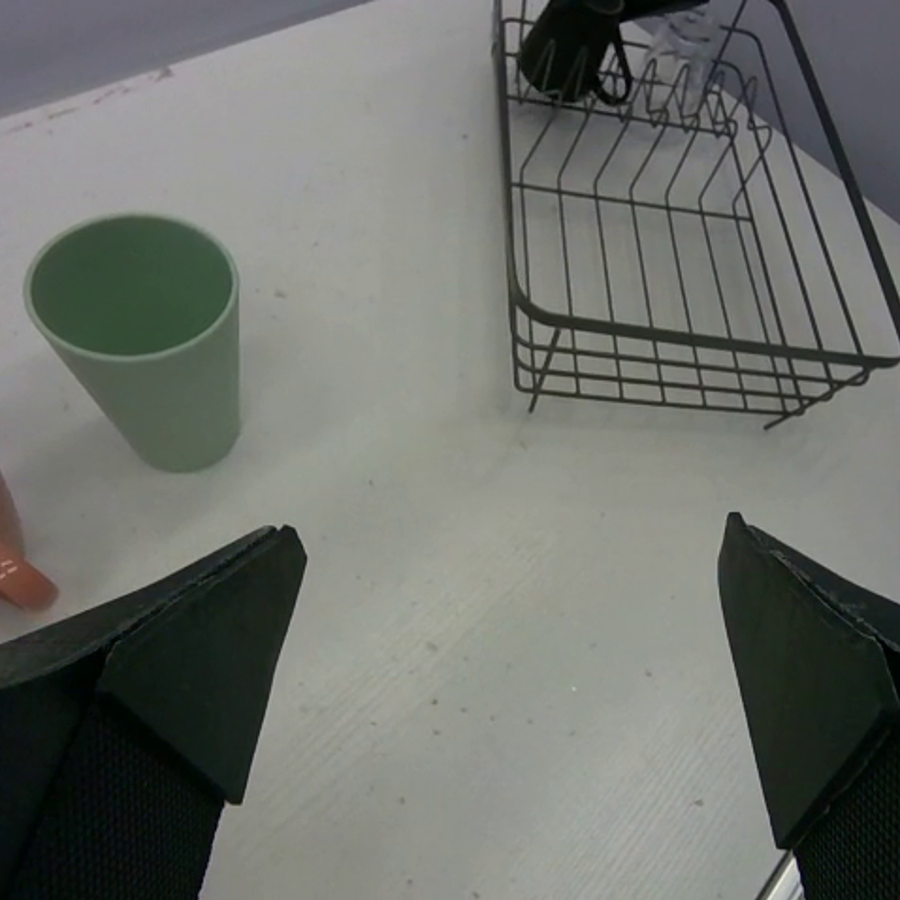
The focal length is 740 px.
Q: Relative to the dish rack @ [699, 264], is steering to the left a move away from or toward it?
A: away from
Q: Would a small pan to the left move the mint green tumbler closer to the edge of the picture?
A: no
